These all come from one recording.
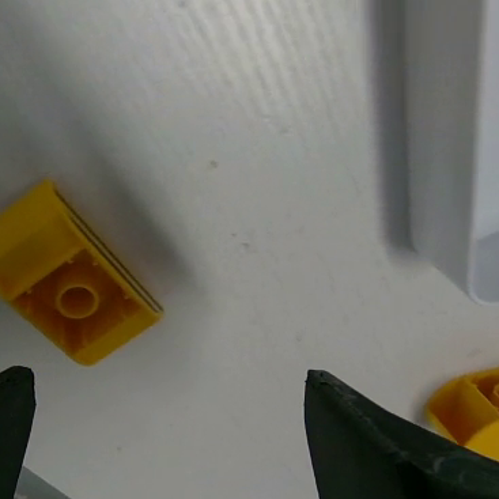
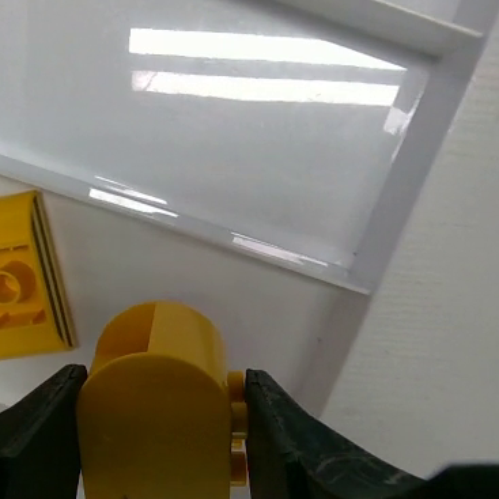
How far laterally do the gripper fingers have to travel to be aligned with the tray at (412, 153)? Right by 8.6 cm
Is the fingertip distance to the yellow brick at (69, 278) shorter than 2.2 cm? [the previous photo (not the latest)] No
